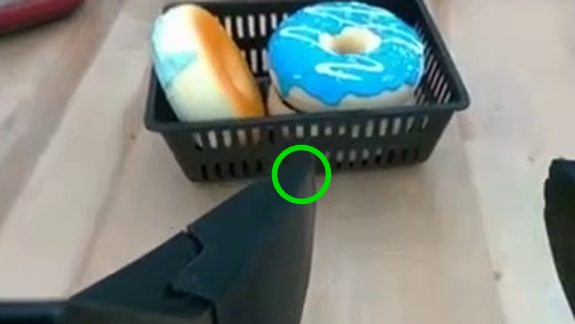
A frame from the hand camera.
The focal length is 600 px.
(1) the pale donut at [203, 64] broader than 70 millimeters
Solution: Nope
